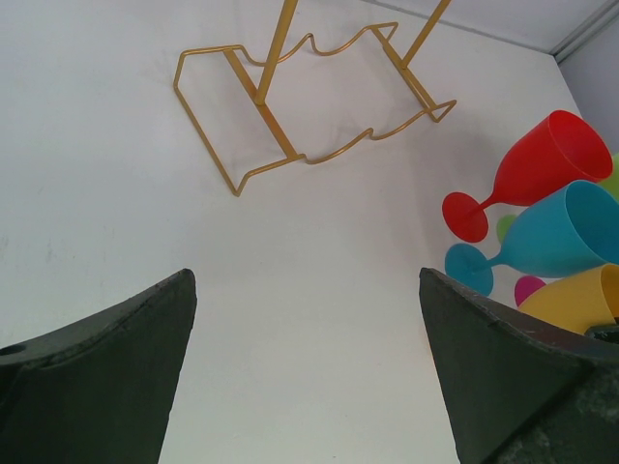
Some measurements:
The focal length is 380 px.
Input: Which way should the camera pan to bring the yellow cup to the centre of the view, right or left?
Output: right
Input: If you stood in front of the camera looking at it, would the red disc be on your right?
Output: no
